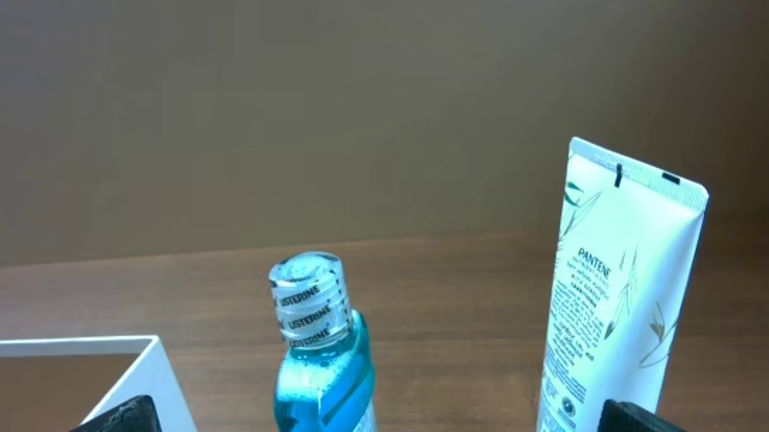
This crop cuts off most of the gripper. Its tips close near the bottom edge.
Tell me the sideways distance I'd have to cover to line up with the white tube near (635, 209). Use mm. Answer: Right by 81 millimeters
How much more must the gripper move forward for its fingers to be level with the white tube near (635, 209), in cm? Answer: About 7.3 centimeters
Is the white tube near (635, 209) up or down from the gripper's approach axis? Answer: Up
